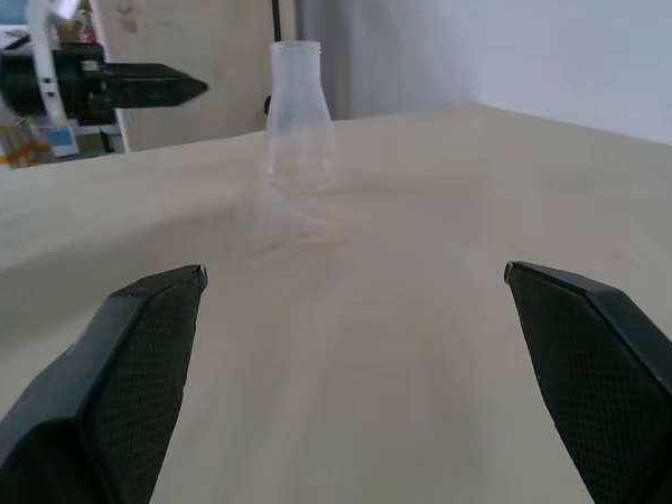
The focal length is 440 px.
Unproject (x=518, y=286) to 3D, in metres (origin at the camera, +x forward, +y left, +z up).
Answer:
(0.099, -0.041, -0.008)

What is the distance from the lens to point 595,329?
70 mm

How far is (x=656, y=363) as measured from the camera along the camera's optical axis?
0.200 feet

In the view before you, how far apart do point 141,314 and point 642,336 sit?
0.254ft

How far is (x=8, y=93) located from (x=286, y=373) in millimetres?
263

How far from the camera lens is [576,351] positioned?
0.246 feet

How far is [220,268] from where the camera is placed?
0.326 metres

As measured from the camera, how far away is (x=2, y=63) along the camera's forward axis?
28.6 centimetres

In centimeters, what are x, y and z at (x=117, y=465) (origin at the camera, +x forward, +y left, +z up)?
(6.2, 3.1, -3.0)

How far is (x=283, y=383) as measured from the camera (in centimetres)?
22.1

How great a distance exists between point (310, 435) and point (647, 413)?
0.153 m

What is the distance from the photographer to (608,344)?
0.220 feet

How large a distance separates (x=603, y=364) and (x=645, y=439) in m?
0.012

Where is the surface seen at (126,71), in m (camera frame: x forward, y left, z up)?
(0.312, 0.149, 0.129)

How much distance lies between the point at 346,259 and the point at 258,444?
167 millimetres

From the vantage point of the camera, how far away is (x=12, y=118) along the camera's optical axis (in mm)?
301

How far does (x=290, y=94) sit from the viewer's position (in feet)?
1.325

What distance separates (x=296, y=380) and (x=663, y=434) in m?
0.182
